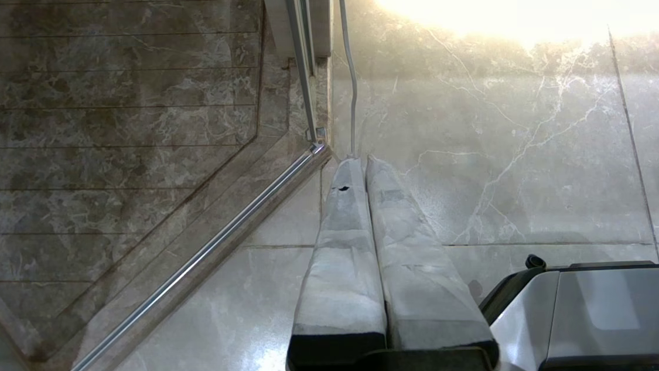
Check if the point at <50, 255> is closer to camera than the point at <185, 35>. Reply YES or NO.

YES

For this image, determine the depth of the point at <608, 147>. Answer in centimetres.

70.7 cm

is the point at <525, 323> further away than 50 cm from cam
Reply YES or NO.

NO

